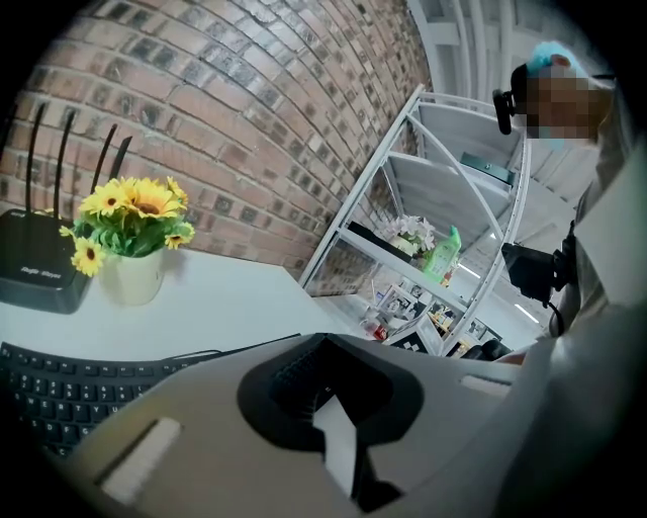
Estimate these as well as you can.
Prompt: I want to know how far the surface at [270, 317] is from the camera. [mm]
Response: 319mm

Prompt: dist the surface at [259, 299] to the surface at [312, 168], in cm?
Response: 44cm

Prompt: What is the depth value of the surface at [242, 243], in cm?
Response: 45cm

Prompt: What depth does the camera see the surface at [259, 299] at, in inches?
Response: 14in

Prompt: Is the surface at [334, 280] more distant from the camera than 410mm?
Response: Yes

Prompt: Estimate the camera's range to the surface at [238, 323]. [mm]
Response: 251mm

